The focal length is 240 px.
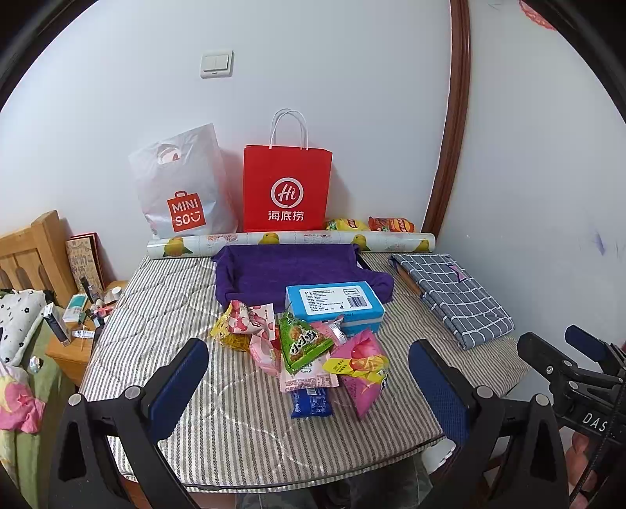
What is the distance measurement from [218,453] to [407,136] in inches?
36.78

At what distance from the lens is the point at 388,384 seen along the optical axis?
327mm

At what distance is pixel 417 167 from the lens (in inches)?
29.58

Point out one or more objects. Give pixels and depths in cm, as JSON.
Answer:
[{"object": "small blue packet", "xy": [311, 403], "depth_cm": 27.2}, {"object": "white plastic bag", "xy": [182, 188], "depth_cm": 49.6}, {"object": "pink bag", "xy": [362, 370], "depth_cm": 28.6}, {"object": "blue box", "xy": [335, 305], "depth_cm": 38.7}, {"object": "green packet", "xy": [303, 341], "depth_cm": 30.3}, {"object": "red paper bag", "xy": [288, 192], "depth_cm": 60.2}]

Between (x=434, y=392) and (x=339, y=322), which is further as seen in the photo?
(x=339, y=322)

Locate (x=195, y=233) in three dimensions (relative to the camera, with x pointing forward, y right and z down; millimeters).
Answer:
(563, -292, -98)

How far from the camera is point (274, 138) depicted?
0.610 metres

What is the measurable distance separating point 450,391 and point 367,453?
0.248 metres

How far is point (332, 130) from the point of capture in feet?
2.062

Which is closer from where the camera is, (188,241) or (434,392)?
(434,392)

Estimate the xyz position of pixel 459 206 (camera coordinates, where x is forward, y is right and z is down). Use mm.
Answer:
(732, 549, -238)

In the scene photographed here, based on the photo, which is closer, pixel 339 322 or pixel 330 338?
pixel 330 338

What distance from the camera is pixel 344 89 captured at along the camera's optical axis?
556 millimetres

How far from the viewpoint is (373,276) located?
0.523 meters

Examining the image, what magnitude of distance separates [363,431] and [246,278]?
38.5 centimetres

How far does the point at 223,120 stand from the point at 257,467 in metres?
0.753

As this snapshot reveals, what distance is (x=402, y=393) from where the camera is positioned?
31.3 centimetres

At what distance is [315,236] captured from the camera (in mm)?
631
